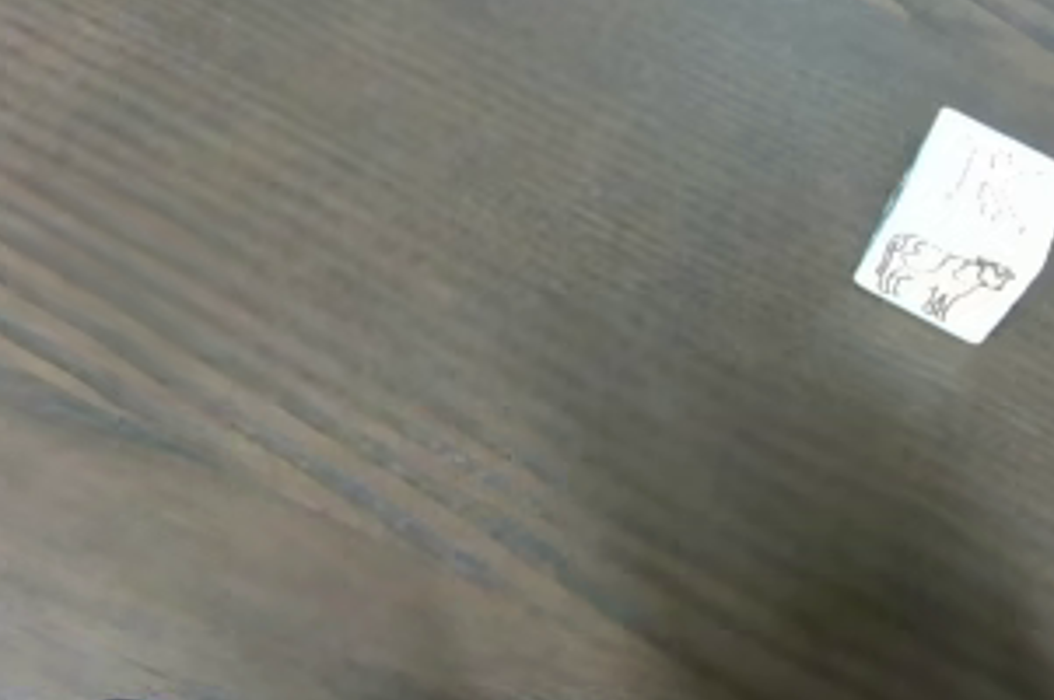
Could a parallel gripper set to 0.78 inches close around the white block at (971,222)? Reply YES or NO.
NO
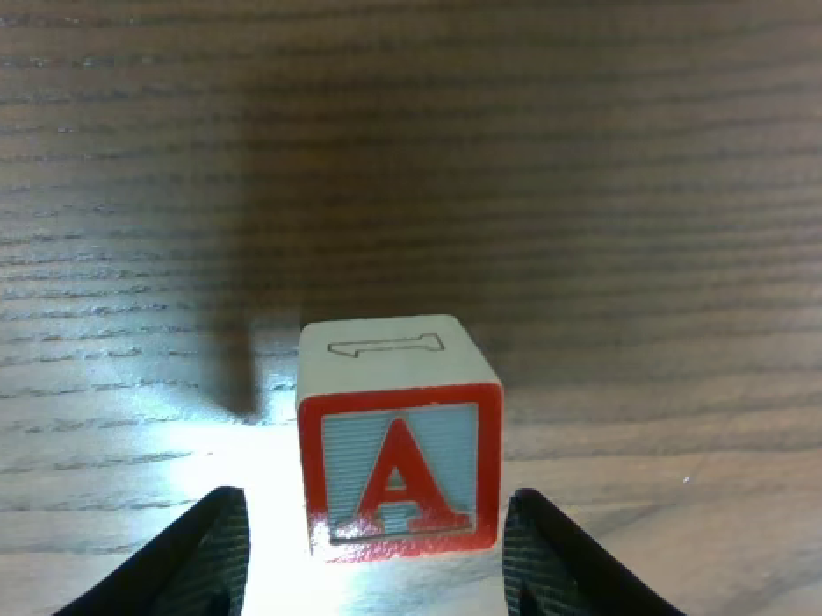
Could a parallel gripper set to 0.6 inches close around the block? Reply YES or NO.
NO
